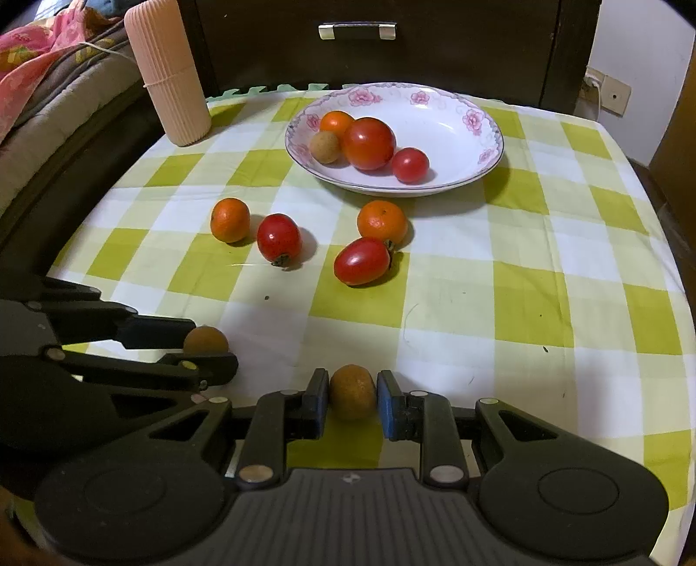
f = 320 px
### Work out how far the spot at <507, 263> is from the camera's viewpoint. In inches, please. Answer in JSON.
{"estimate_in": 8.0}

### Work out how far the spot at <597, 169> is from the camera's viewpoint. In inches, please. Answer in JSON.
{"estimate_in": 9.6}

### Work out how far the spot at <500, 153> is from the camera's viewpoint. In inches, please. Answer in JSON.
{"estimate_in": 8.3}

### Work out how far the spot at <388, 25> is from the camera's viewpoint. In inches, please. Answer in JSON.
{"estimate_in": 10.3}

### Work out how far the spot at <526, 199> is from the camera's viewpoint. In inches, please. Answer in JSON.
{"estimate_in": 9.1}

